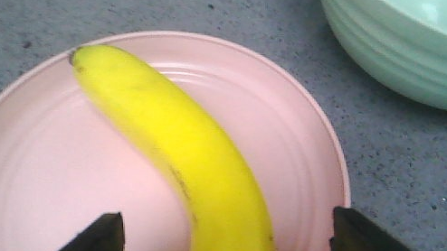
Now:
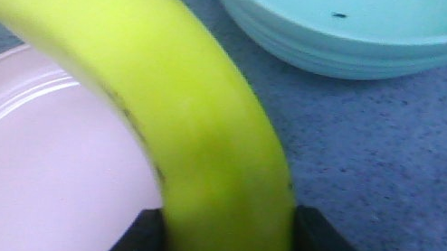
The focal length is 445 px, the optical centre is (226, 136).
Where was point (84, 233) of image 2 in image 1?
[156, 226]
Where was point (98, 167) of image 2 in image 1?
hidden
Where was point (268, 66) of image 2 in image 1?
[357, 94]
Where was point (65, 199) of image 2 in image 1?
[140, 188]
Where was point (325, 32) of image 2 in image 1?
out of view
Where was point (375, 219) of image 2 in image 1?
out of view
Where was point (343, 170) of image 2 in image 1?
[434, 207]
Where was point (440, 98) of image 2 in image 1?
out of view
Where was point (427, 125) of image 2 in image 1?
out of view
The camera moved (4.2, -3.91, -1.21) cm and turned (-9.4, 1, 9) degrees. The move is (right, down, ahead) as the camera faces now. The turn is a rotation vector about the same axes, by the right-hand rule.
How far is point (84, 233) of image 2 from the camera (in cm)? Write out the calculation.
Match in image 1: (156, 226)
Lens distortion: small
With the camera's turn undone = (156, 226) rotated by (9.4, -1, -9) degrees = (159, 162)
Disparity in x = 159 - 84 = 75 px
Pixels from centre = 159 - 226 = -67 px
Depth = (focal length * move right - pixels from centre * move ahead) / disparity = (445 * 4.2 - (-67) * (-1.21)) / 75 = (1869 - 81.07) / 75 = 1787.93 / 75 = 23.8 cm
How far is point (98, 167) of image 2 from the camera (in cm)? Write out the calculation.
Match in image 1: hidden, so can't triangulate
Depth by eye ≈ 25.5 cm
